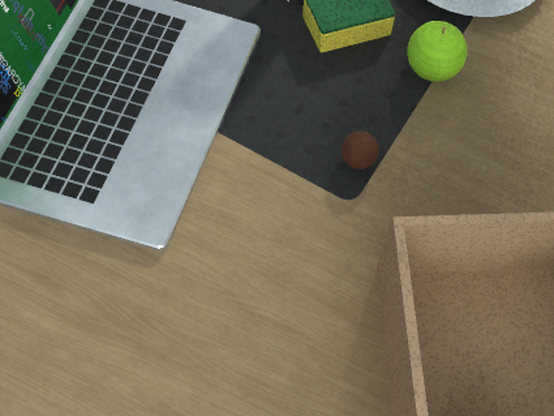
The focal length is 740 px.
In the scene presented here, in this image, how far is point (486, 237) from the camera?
70.7 cm

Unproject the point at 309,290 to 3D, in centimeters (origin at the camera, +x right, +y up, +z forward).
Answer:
(3.4, -8.6, 77.4)

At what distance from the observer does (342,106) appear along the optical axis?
88.2 cm

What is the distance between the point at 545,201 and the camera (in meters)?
0.825

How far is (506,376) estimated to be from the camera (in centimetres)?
72.7

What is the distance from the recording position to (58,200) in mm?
806

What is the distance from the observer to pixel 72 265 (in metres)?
0.786

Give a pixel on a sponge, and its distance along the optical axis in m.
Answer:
(348, 14), 0.895 m

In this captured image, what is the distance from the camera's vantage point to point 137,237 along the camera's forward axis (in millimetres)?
787

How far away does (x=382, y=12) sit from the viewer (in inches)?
35.35

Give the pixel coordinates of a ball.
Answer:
(360, 150)
